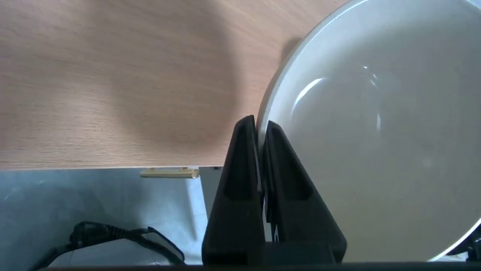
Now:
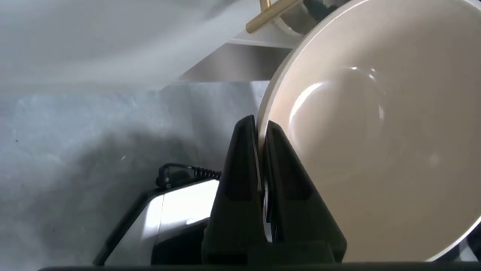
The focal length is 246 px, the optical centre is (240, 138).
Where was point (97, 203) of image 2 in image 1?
out of view
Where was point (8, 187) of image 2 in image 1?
out of view
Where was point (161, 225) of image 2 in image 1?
out of view
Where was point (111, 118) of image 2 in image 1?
[37, 174]
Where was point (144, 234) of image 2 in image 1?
out of view
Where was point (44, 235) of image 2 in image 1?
out of view
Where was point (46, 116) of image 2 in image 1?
out of view
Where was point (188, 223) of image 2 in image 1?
out of view
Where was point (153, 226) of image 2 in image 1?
out of view
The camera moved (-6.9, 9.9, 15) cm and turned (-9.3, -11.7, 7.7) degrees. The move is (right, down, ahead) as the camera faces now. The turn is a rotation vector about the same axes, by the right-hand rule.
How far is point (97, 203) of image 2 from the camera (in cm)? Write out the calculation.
Match in image 1: out of view, so can't triangulate
Depth ≈ 63.1 cm
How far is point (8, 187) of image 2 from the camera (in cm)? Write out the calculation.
Match in image 1: out of view, so can't triangulate
Depth ≈ 53.0 cm
